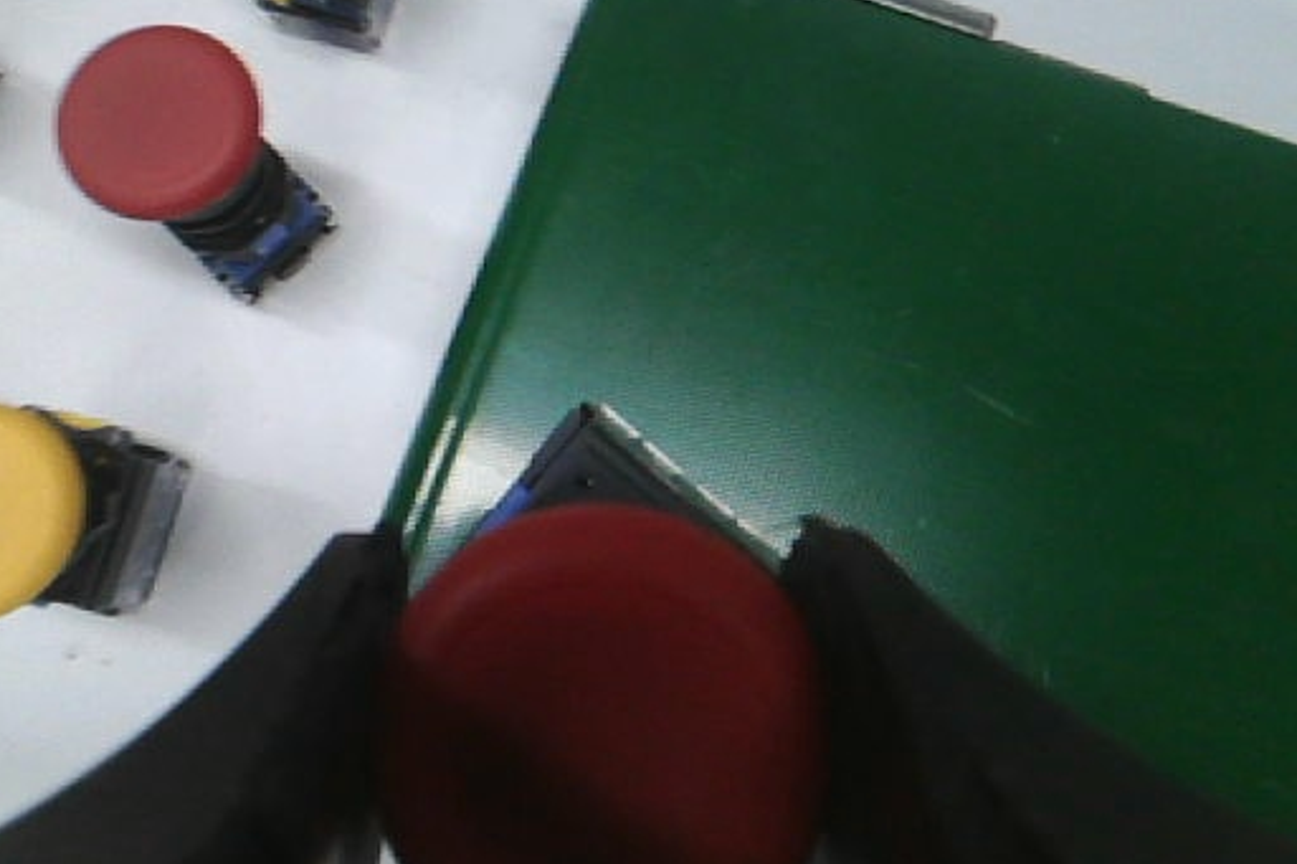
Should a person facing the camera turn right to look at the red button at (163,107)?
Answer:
yes
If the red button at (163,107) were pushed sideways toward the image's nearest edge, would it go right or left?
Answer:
left
